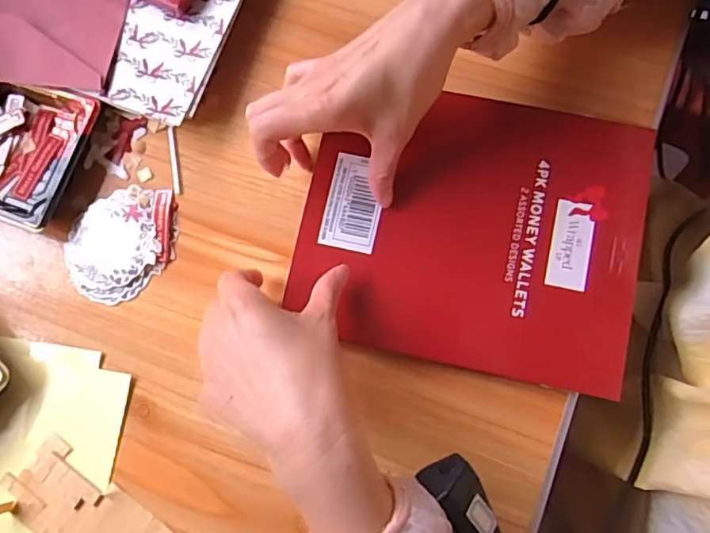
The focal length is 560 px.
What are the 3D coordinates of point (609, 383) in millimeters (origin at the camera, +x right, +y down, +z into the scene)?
(168, 77, 369)

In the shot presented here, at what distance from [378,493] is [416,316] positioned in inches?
5.37

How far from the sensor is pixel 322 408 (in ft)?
0.92

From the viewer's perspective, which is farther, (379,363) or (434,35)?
(379,363)

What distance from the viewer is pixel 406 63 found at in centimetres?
33.2

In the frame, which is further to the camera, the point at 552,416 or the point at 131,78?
the point at 131,78

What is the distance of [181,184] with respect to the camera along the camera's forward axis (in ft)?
1.45

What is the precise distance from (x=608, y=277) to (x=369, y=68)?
21.2 centimetres

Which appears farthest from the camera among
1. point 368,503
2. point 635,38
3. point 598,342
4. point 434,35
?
point 635,38

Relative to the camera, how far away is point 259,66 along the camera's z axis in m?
0.46

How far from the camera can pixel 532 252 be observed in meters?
0.39

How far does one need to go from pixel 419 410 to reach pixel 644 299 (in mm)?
235

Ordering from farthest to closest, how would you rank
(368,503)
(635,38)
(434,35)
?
1. (635,38)
2. (434,35)
3. (368,503)

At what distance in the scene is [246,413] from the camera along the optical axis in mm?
301

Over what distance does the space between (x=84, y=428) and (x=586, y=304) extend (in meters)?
0.37

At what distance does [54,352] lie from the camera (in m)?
0.42

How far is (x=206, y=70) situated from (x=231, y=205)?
0.351 ft

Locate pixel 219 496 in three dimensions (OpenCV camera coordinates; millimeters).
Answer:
(-95, 160, 389)

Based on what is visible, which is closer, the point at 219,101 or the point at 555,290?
the point at 555,290

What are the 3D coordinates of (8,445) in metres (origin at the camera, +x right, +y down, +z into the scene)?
(-0.255, 0.131, 0.411)

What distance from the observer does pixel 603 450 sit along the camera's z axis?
0.44m

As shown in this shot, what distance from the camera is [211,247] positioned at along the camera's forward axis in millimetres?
428

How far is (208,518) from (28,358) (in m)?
0.18
